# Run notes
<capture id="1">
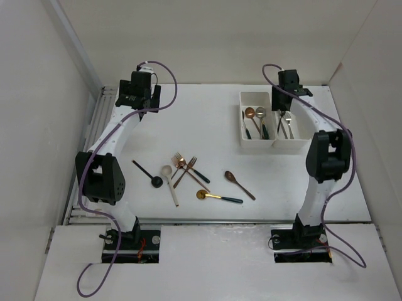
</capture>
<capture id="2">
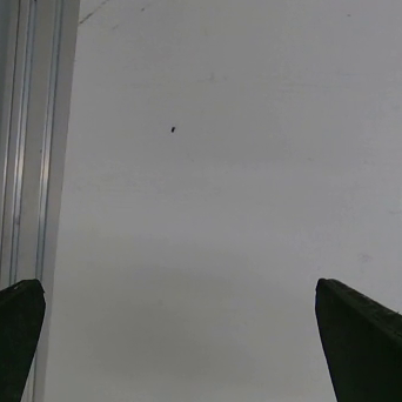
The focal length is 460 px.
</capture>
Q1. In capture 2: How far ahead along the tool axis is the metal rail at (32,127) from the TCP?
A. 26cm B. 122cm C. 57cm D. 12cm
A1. A

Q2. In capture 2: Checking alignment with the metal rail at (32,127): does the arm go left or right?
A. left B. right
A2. A

